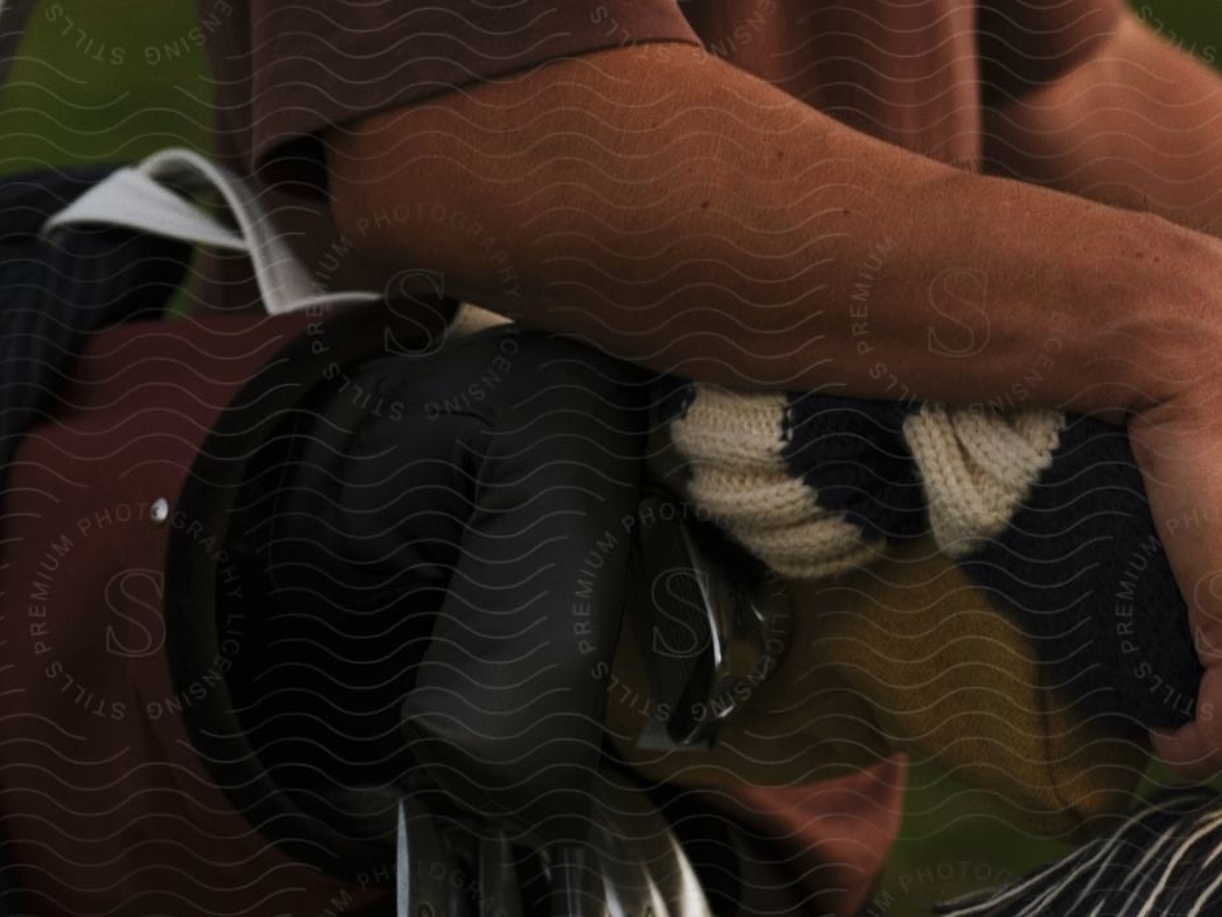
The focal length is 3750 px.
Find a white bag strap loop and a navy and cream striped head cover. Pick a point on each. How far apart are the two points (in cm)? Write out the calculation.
White bag strap loop: at (193, 225), depth ≈ 117.9 cm
Navy and cream striped head cover: at (1126, 916), depth ≈ 110.6 cm
Difference in the image plane ≈ 35.5 cm
Depth difference = 117.9 - 110.6 = 7.3 cm
Distance = √(difference in the image plane² + depth difference²) = √(35.5² + 7.3²) = 36.2 cm
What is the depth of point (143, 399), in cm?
112.9
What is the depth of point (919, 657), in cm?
109.6
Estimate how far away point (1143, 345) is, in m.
1.051
